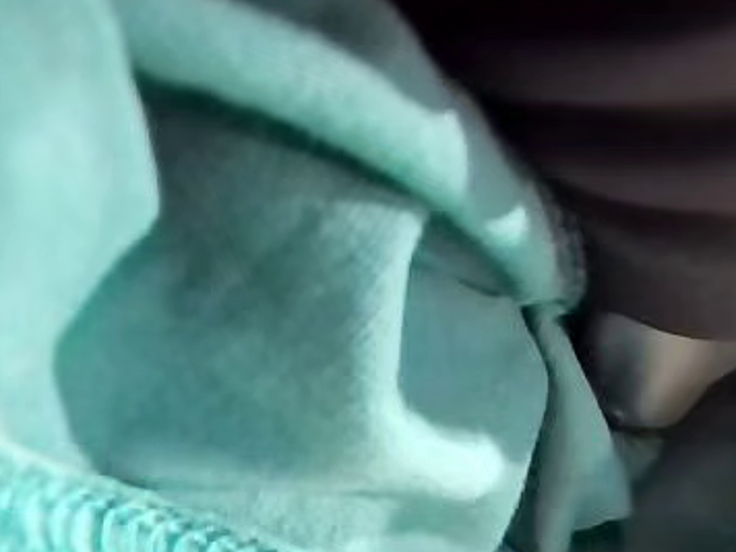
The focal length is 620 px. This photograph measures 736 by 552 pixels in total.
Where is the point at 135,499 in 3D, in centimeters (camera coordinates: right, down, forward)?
(-2.9, 2.8, 7.8)

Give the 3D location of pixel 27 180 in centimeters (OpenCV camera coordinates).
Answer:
(-3.6, -1.0, 6.6)

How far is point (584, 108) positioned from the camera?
64mm

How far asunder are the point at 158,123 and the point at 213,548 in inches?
2.04

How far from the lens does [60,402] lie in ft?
0.24

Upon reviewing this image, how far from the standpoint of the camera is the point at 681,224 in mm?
73

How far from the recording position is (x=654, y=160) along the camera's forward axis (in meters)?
0.06

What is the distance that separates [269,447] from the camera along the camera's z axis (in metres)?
0.06

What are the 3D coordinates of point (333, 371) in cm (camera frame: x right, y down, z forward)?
(-0.3, 0.9, 5.9)

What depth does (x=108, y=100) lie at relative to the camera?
70 millimetres

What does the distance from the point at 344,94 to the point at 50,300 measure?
0.04m

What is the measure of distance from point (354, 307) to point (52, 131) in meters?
0.04

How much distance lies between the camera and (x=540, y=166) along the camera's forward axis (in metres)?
0.07

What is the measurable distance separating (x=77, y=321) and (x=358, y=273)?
3.9 centimetres

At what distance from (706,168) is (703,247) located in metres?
0.01

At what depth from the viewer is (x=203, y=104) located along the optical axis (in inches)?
2.49

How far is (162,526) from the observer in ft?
0.25
